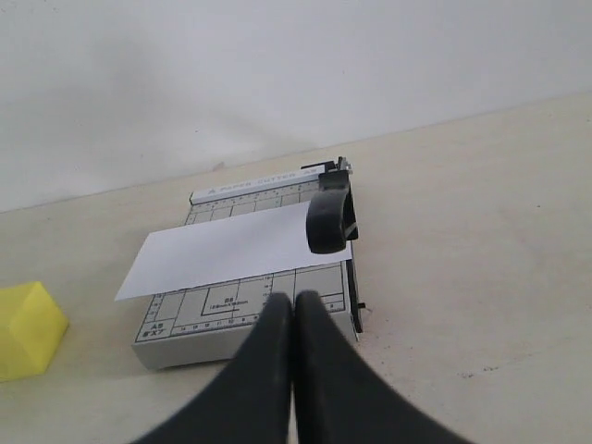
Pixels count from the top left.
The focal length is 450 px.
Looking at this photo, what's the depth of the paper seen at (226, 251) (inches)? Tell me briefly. The distance from the camera to the paper seen at (226, 251) is 17.2 in.
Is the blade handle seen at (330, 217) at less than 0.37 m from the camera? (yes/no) yes
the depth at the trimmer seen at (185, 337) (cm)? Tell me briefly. The estimated depth of the trimmer seen at (185, 337) from the camera is 35.5 cm.
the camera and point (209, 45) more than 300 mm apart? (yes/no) yes
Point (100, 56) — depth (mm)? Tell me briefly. Point (100, 56) sits 597 mm from the camera.
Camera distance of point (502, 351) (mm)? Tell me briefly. Measured from the camera, point (502, 351) is 320 mm away.
